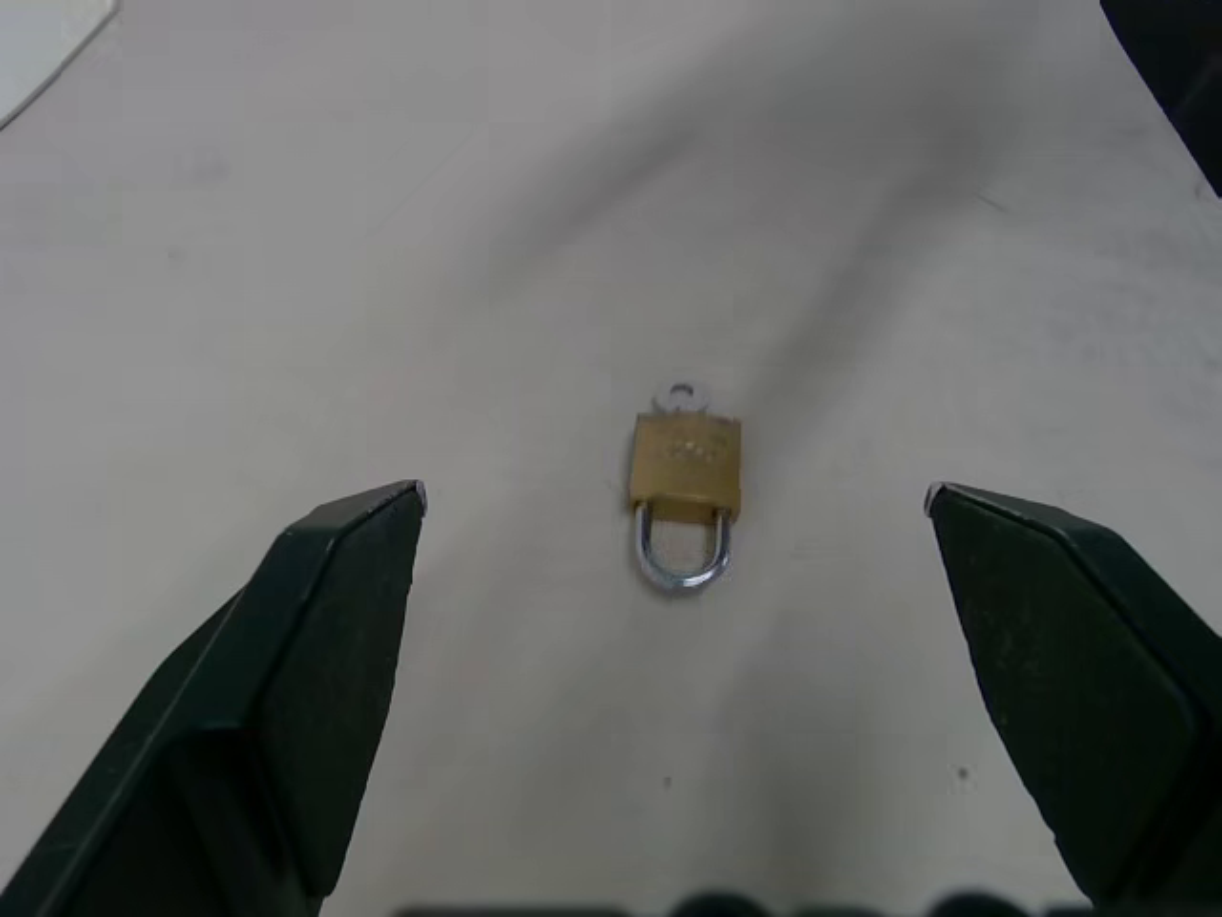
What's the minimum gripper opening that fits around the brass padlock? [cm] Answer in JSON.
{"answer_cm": 2.3}
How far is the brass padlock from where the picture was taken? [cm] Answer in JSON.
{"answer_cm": 15.9}
